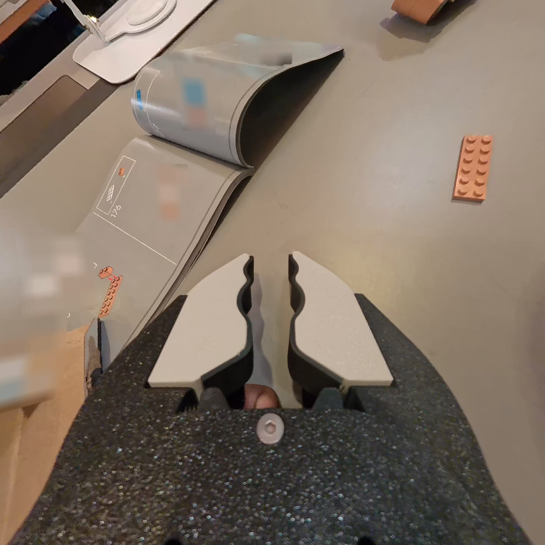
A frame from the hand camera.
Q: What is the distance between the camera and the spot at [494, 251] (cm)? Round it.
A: 13 centimetres.
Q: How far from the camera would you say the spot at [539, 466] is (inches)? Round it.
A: 4 inches.
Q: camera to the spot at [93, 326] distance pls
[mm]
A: 160 millimetres.
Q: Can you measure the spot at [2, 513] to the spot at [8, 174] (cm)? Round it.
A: 34 centimetres.
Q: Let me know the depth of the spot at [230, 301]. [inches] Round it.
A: 4 inches.
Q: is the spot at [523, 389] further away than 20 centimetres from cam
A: No.
